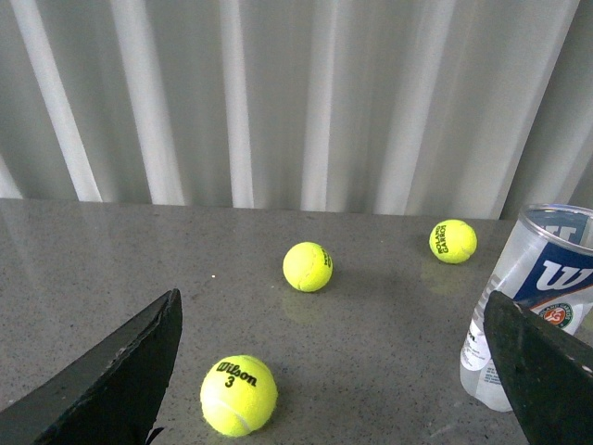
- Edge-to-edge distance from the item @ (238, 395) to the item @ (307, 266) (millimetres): 156 mm
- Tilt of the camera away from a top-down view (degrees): 60°
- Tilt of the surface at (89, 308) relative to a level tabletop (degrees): 0°
